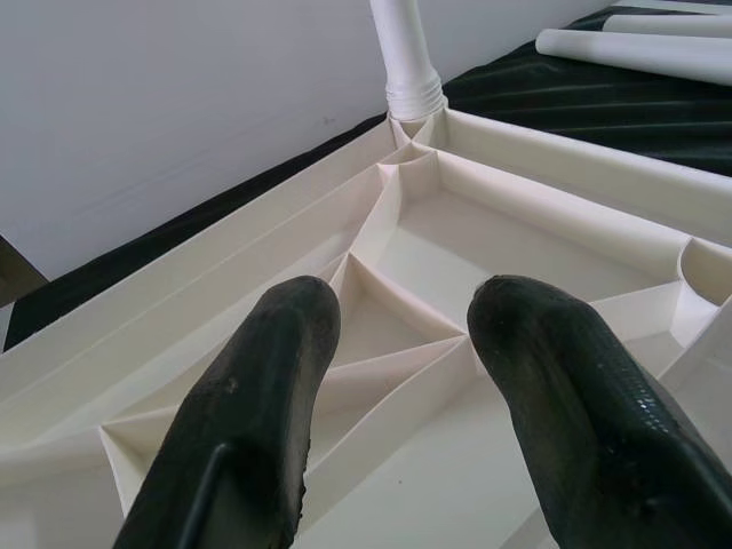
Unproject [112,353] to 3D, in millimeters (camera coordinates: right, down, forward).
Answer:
(-163, 51, 287)

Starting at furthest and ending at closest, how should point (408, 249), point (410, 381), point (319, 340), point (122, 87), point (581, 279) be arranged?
point (122, 87) → point (408, 249) → point (581, 279) → point (410, 381) → point (319, 340)

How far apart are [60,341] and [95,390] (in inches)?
1.93

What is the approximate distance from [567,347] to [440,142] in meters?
0.346

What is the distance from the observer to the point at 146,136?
16.20 inches

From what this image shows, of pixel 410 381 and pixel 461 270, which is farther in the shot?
pixel 461 270

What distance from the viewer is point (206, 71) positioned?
0.406 meters

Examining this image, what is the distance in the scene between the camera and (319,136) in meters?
0.479

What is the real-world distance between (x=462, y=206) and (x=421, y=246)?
0.147ft

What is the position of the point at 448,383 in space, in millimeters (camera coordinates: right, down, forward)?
(36, 50, 208)

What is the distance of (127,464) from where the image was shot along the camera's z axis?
0.706 feet

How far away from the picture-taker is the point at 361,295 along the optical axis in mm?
278

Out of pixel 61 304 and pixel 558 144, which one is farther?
pixel 61 304

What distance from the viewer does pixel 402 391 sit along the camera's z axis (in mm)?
194

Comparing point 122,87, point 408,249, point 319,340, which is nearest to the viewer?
point 319,340

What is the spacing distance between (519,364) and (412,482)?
0.438 feet

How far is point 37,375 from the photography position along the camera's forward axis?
29.7cm

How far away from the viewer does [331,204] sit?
0.335 metres

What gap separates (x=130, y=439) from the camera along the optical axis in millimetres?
225

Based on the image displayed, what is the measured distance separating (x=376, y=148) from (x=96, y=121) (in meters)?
0.243

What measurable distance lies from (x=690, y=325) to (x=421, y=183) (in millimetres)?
193

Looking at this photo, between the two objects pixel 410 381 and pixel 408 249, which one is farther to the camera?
pixel 408 249

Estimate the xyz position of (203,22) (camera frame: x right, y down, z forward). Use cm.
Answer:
(-14.3, -21.5, 38.9)
